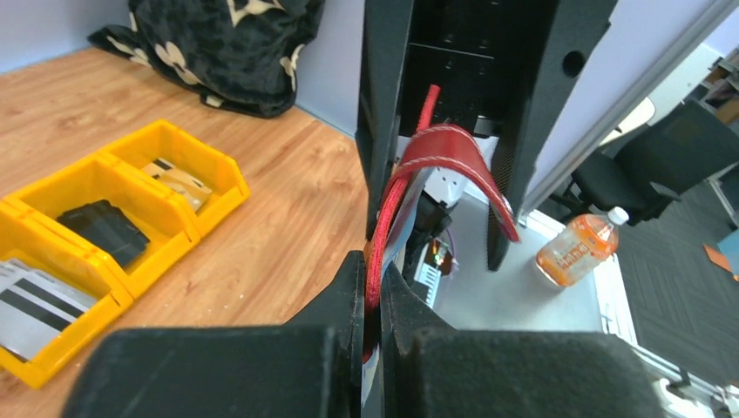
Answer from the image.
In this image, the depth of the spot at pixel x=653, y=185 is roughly 208.2 cm.
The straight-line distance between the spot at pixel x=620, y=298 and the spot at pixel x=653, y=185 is 157.8 cm.
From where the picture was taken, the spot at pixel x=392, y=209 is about 12.0 cm away.
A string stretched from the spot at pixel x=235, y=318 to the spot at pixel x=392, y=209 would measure 47.1 cm.
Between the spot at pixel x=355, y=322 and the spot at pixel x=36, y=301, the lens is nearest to the spot at pixel x=355, y=322.
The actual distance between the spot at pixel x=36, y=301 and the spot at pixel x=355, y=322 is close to 51.7 cm.
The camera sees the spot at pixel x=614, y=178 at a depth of 238.9 cm.
